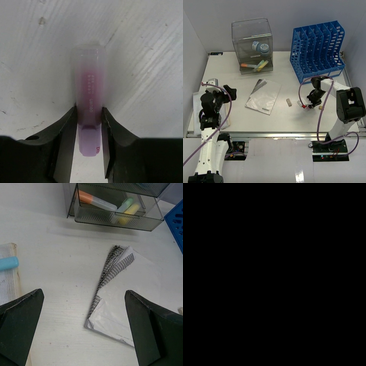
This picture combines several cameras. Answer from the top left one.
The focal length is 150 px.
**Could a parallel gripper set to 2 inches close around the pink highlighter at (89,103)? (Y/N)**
Y

